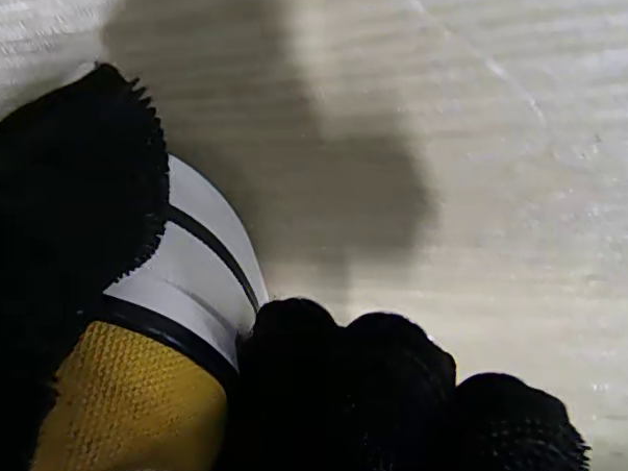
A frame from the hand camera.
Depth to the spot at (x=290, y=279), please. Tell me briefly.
Estimated at 14.6 cm.
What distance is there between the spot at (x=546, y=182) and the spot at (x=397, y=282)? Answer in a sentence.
They're about 4.4 cm apart.
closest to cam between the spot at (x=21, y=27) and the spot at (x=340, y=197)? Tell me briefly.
the spot at (x=21, y=27)
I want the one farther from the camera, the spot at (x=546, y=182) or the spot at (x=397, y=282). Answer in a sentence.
The spot at (x=397, y=282) is the farther one.
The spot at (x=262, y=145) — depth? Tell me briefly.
10.5 cm, roughly.
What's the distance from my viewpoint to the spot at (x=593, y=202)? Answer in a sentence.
I'd say 11.5 cm.
